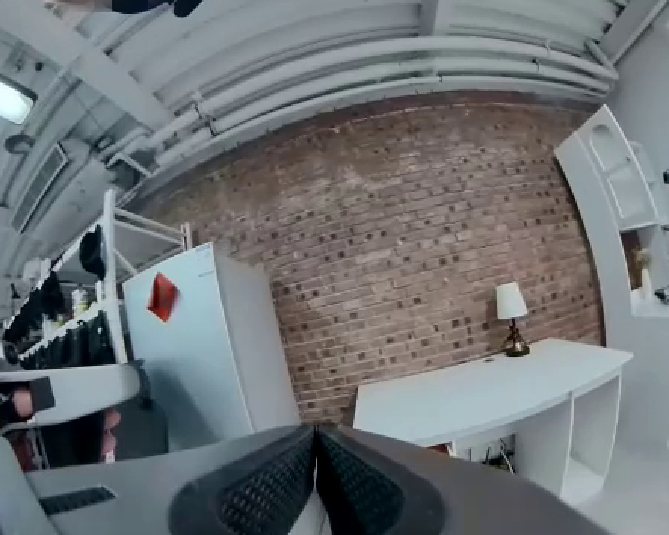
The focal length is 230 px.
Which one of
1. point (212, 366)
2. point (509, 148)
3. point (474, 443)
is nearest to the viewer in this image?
point (212, 366)

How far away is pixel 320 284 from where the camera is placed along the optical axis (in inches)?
50.15

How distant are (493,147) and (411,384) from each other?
5.146ft

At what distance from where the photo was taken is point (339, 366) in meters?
1.19

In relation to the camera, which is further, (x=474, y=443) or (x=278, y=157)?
(x=278, y=157)

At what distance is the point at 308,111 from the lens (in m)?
1.46

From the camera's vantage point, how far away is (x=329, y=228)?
132.2 centimetres

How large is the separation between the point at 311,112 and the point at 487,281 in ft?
5.12

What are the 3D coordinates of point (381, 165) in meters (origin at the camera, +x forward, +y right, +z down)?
(1.356, 0.285, -0.626)

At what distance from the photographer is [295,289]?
128.7 centimetres

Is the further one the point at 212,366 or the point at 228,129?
the point at 228,129

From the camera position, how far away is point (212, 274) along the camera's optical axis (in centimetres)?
71.4

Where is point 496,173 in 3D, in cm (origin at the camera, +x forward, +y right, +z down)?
(127.0, 102.0, -62.8)

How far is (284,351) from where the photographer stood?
1.23 meters

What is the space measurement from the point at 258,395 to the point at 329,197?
1.12 meters

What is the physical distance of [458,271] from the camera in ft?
3.94

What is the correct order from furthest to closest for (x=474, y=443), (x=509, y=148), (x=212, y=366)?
(x=509, y=148)
(x=474, y=443)
(x=212, y=366)

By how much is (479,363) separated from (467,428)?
0.61 meters

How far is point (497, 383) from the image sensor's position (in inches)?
29.64

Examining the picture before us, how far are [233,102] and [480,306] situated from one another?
73.73 inches

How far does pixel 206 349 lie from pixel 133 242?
0.93 metres

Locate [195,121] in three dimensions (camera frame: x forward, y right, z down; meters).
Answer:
(1.151, -0.811, -0.911)
